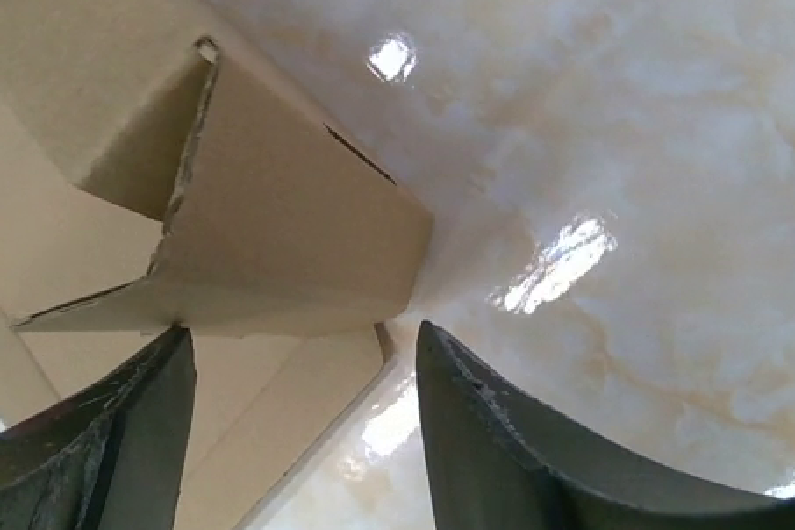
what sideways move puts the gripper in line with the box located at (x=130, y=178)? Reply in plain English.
Best guess: 26 millimetres left.
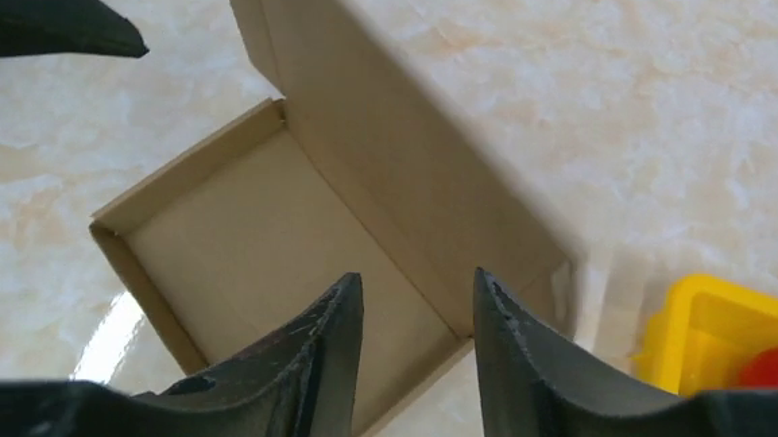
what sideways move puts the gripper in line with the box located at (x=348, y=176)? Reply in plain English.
Best guess: 49 millimetres left.
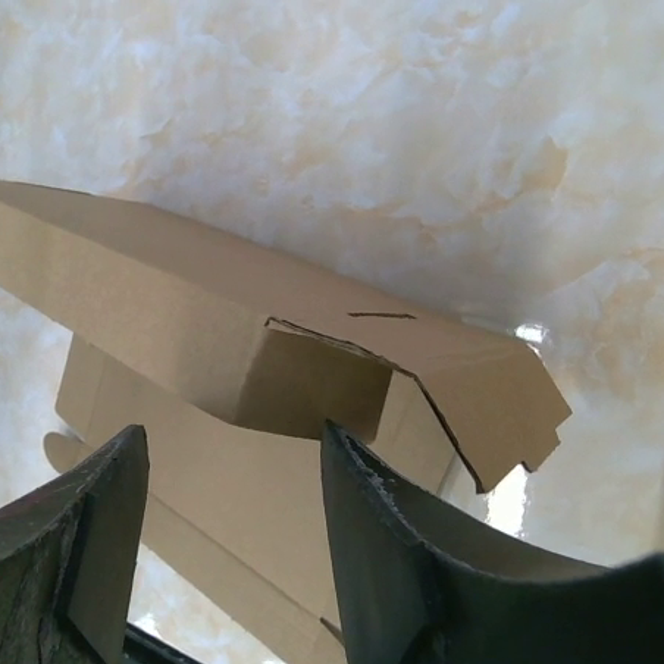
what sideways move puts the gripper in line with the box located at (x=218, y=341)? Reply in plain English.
Best guess: 4 millimetres left.
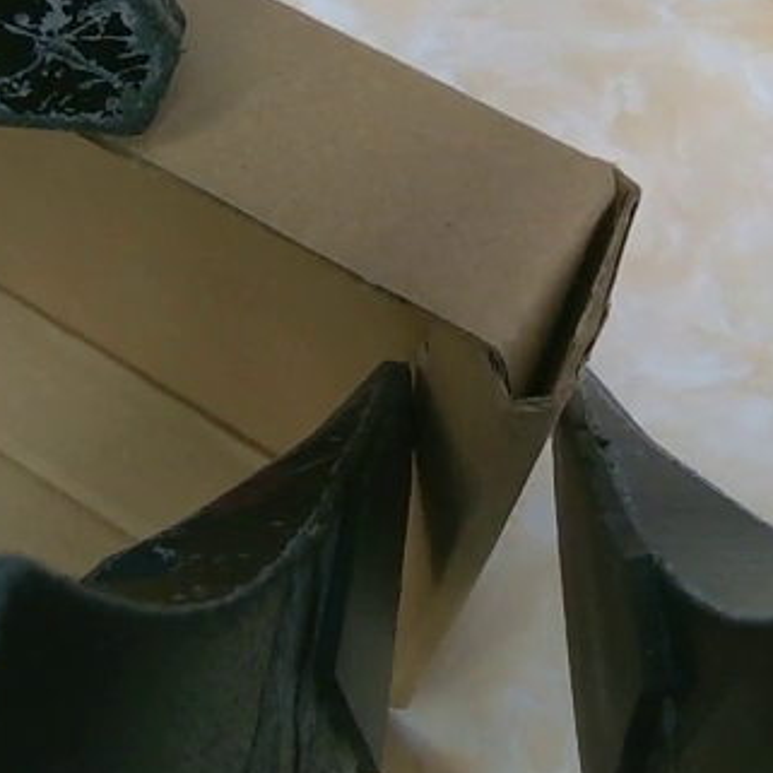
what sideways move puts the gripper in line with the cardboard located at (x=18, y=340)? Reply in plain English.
Best guess: 109 millimetres left.
